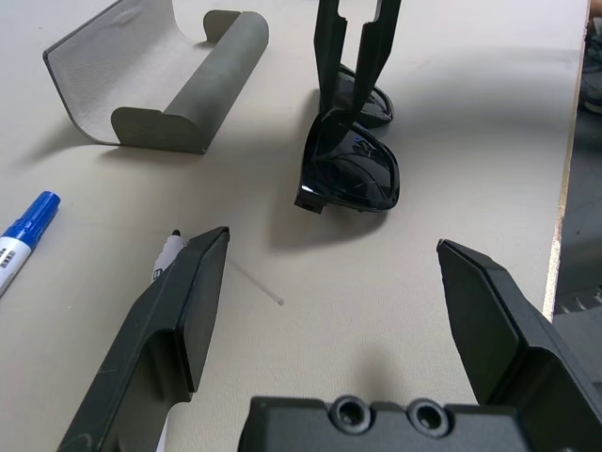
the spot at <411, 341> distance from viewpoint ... 14 cm
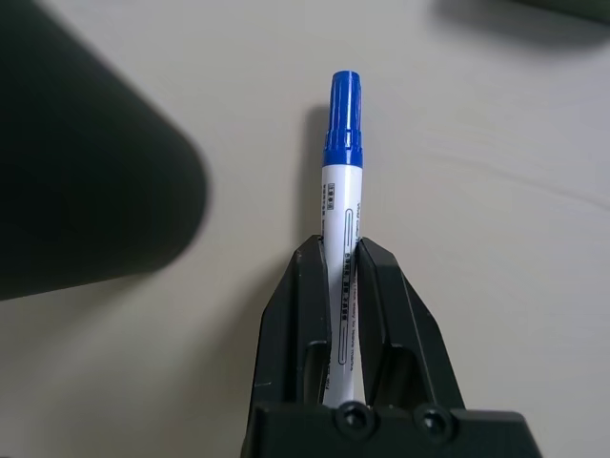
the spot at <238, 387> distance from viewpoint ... 14 cm
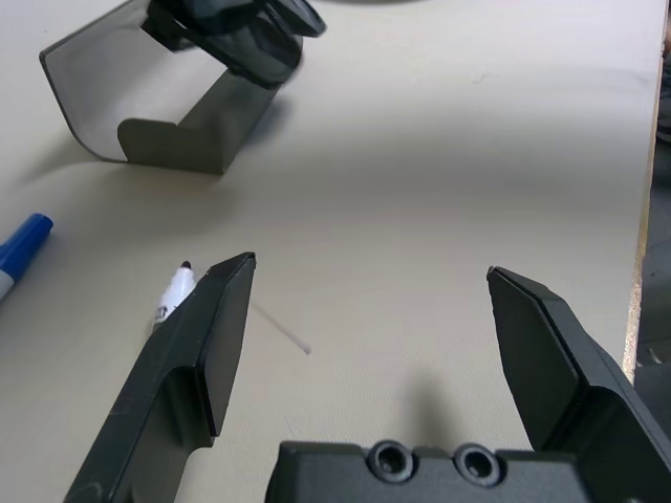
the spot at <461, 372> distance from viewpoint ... 14 cm
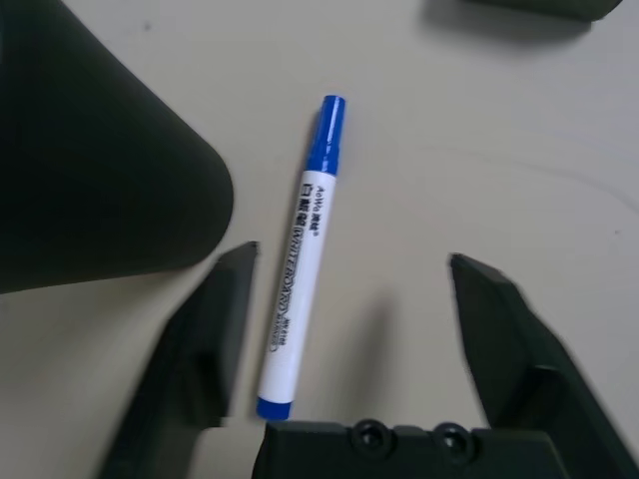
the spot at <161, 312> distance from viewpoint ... 18 cm
